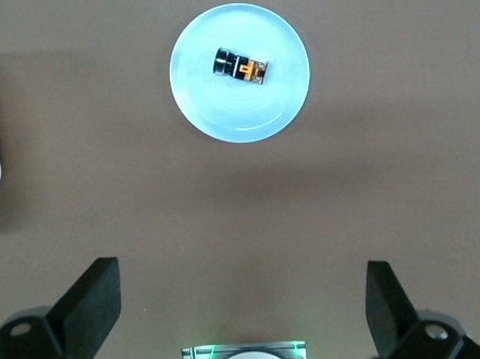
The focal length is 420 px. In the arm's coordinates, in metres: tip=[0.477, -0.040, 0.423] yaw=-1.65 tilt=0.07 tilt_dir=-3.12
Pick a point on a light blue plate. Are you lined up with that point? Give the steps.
Light blue plate: at (232, 110)
Where the gripper would land: (261, 103)
Error right in the image ≈ -0.040 m
Error up in the image ≈ -0.009 m
Image right, in the arm's axes = (cos(yaw), sin(yaw)) = (cos(-1.65), sin(-1.65)) = (-0.079, -0.997)
Image up, in the arm's axes = (-sin(yaw), cos(yaw)) = (0.997, -0.079)
Move = error right × image right + error up × image up = -0.040 × (-0.079, -0.997) + (-0.009) × (0.997, -0.079) = (-0.006, 0.041) m
New position = tip + move = (0.477, -0.040) + (-0.006, 0.041) = (0.471, 0.001) m
Distance to move = √((-0.006)² + 0.041²) = 0.041 m
Lined up (within 0.02 m)? 0.041 ≥ 0.02, so no
